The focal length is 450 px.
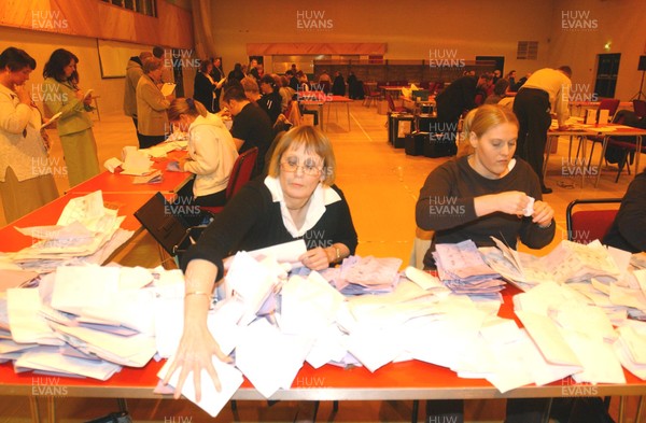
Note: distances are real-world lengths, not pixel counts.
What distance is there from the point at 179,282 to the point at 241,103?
351 centimetres

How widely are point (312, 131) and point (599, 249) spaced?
1.23 m

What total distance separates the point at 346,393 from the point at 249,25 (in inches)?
816

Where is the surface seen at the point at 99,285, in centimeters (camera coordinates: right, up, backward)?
(-63, -21, -126)

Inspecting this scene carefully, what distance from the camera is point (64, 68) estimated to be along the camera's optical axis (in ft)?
13.5

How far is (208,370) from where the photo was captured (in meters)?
1.14

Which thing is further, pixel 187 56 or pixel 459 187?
pixel 187 56

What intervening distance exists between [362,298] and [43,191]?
3.10 meters

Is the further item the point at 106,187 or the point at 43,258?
the point at 106,187

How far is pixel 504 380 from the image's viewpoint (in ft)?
3.83

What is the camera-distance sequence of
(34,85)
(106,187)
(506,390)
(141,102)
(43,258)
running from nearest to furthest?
(506,390)
(43,258)
(106,187)
(141,102)
(34,85)

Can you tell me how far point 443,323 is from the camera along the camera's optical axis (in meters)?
1.31

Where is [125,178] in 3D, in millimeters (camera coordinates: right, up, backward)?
(-1539, 260, -3479)

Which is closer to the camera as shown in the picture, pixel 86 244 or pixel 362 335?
pixel 362 335

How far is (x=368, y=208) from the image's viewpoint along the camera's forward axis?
5145 millimetres

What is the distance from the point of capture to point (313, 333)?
49.6 inches

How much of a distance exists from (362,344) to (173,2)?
63.8ft

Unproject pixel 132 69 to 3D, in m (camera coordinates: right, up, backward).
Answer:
(-2.46, 1.84, -5.78)

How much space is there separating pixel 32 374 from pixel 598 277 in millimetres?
1850

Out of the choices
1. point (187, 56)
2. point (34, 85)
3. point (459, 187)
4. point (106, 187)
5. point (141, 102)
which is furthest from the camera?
point (187, 56)

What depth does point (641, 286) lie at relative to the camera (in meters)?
1.52

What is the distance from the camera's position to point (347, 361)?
127cm

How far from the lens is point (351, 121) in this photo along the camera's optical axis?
41.8 feet
